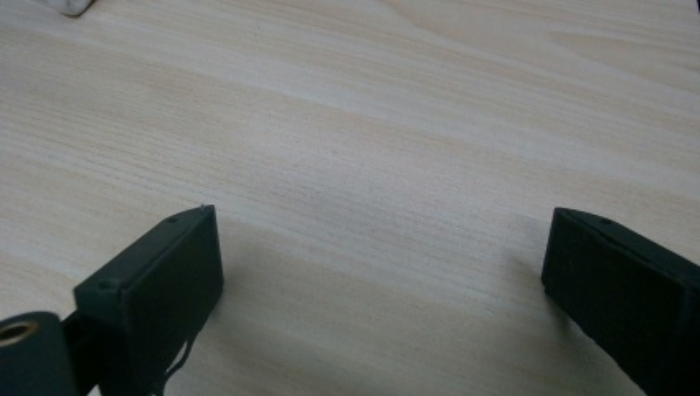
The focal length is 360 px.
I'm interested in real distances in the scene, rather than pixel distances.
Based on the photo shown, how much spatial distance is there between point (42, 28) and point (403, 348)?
0.187m

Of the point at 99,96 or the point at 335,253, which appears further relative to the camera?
the point at 99,96

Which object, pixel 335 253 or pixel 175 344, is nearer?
pixel 175 344

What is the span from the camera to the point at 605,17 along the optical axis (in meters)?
0.150

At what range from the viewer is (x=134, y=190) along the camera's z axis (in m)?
0.112

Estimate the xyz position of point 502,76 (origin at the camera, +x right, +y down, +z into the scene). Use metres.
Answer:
(0.058, -0.045, 0.134)

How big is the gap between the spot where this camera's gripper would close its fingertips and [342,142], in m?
0.028

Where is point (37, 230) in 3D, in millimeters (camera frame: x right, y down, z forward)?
(-92, 10, 105)

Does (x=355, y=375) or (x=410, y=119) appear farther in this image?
(x=410, y=119)

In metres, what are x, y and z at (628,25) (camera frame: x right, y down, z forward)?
(0.116, -0.072, 0.148)

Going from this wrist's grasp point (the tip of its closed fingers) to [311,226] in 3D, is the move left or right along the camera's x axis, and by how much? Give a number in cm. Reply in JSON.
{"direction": "left", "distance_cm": 2.0}

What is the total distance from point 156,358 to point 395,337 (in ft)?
0.180

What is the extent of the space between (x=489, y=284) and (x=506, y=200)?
0.091 ft

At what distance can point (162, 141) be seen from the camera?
0.396ft

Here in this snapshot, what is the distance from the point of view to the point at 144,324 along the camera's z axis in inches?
2.27

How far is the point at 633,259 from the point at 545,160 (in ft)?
0.198

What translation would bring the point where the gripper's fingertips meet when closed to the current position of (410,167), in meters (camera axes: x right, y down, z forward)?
(0.011, -0.016, 0.003)

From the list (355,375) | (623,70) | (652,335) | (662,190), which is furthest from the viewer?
(623,70)

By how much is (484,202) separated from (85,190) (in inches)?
4.89

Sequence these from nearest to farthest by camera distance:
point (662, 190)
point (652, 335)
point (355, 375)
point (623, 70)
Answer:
point (652, 335) < point (355, 375) < point (662, 190) < point (623, 70)

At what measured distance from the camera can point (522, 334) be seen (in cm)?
9.2

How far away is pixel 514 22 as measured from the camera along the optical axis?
14.9 centimetres

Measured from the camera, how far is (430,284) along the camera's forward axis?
0.098m

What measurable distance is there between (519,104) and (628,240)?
0.243ft

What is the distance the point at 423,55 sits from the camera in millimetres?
140

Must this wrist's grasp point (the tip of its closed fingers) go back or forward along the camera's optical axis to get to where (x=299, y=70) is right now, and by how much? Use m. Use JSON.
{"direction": "forward", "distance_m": 0.024}

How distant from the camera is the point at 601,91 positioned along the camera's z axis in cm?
13.1
